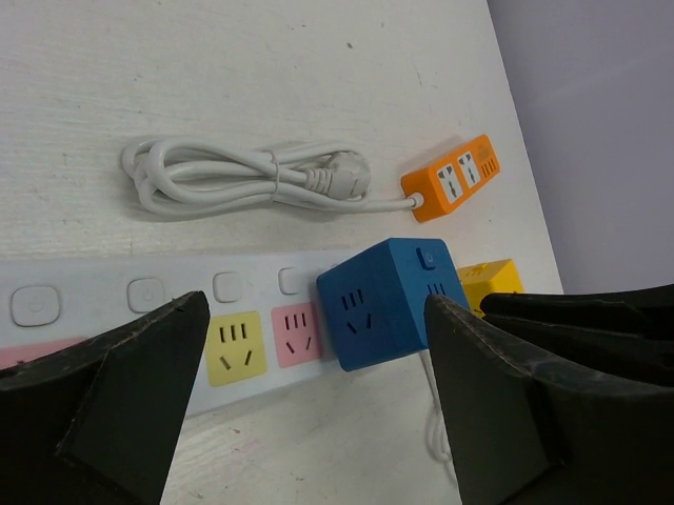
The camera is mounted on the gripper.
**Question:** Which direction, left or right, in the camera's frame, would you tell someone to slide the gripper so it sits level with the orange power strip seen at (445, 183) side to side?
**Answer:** right

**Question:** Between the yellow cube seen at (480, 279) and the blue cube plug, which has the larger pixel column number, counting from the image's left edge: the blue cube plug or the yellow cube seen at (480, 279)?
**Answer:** the yellow cube

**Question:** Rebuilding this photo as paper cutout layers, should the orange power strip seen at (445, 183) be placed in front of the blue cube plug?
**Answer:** no

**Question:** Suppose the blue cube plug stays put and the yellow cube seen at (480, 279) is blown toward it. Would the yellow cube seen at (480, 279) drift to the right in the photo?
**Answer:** no

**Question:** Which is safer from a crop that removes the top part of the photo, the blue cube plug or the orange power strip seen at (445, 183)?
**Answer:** the blue cube plug

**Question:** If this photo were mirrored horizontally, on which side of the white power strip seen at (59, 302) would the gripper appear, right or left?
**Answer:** left

